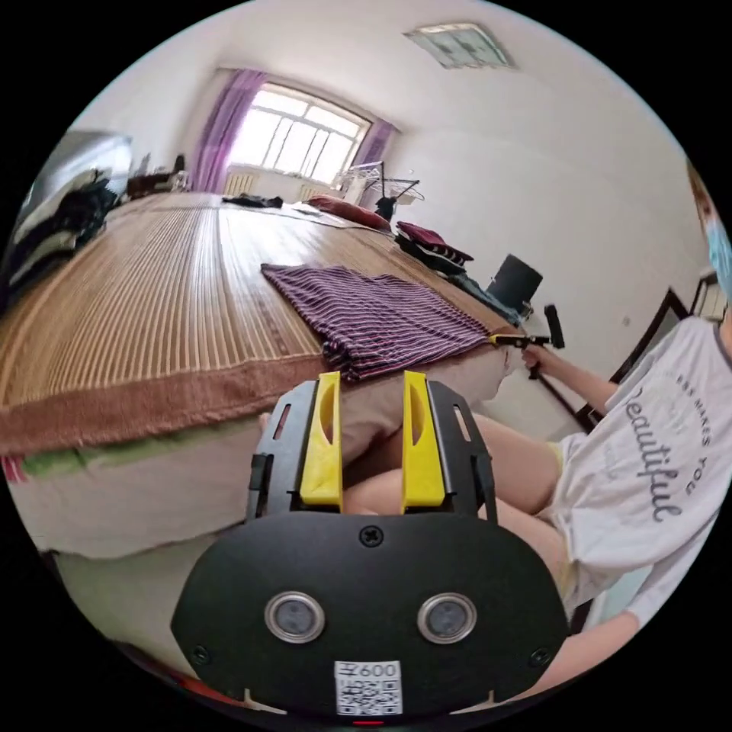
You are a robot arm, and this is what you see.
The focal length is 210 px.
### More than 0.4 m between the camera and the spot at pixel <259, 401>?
no

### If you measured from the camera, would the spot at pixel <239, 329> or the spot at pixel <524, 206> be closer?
The nearer to the camera, of the spot at pixel <239, 329> and the spot at pixel <524, 206>, is the spot at pixel <239, 329>.

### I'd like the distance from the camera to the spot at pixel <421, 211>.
From the viewpoint of this photo, the spot at pixel <421, 211> is 2.80 m away.

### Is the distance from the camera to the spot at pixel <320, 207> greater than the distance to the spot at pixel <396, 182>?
no

